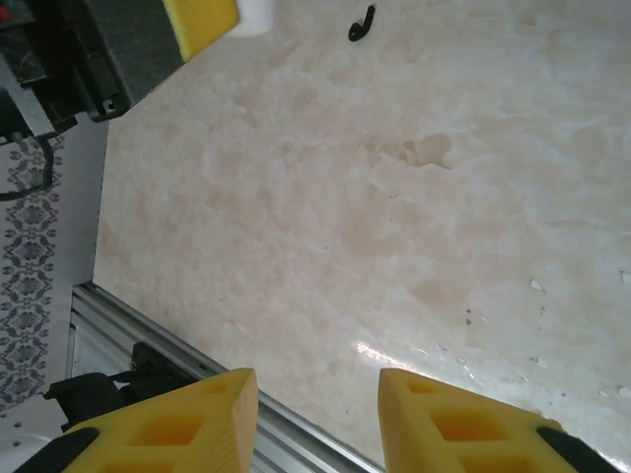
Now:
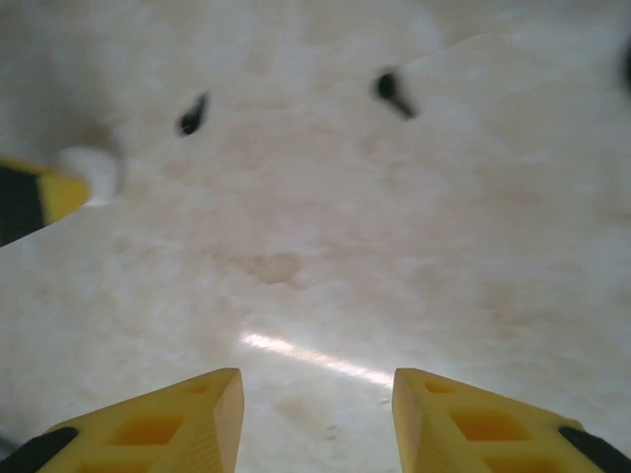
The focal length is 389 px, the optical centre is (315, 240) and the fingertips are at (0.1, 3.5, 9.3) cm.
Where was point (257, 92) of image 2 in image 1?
out of view
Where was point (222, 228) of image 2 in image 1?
[377, 120]
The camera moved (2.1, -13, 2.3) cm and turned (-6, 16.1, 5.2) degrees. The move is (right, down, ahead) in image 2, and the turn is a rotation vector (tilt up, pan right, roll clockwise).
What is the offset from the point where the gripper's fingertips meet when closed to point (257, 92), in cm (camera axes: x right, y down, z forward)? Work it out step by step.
Same point in image 1: out of view, so can't triangulate
Depth by eye: about 27.3 cm
Right of the camera = (x - centre x) * depth / focal length = (257 - 315) * 27.3 / 389 = -4.1 cm
Down from the camera = (y - centre y) * depth / focal length = (92 - 240) * 27.3 / 389 = -10.4 cm
Offset = (right, down, depth) - fingertips = (-4.1, -10.4, 27.3) - (0.1, 3.5, 9.3) = (-4.2, -13.9, 18.0) cm
If I closed now, would that point be between the fingertips? no
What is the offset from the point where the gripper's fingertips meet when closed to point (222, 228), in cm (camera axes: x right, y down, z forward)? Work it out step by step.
Same point in image 1: (377, 120)
Lens distortion: small
Without the rotation = (377, 120) rotated by (6, -16.1, -5.2) degrees = (254, 73)
Parallax in y = 73 - 228 = -155 px
Pixels from centre = 73 - 240 = -167 px
Depth = (focal length * move down - pixels from centre * move ahead) / parallax = (389 * (-13) - (-167) * 2.3) / (-155) = (-5057 - (-384.1)) / (-155) = -4672.9 / (-155) = 30.1 cm
Right of the camera = (x - centre x) * depth / focal length = (222 - 315) * 30.1 / 389 = -7.2 cm
Down from the camera = (y - centre y) * depth / focal length = (228 - 240) * 30.1 / 389 = -0.9 cm
Offset = (right, down, depth) - fingertips = (-7.2, -0.9, 30.1) - (0.1, 3.5, 9.3) = (-7.3, -4.4, 20.8) cm
If I closed now, would that point be between the fingertips? no
